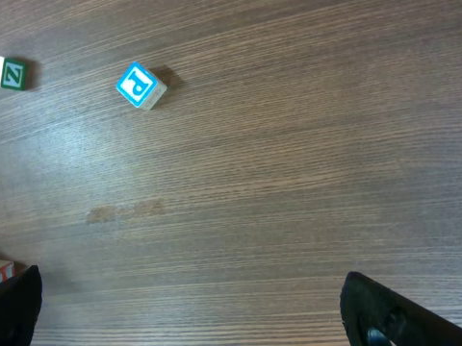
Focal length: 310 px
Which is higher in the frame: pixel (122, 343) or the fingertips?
the fingertips
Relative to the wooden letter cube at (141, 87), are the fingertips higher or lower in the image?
lower
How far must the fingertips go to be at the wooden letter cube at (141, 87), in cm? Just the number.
21.3
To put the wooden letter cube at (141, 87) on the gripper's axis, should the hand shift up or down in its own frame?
up
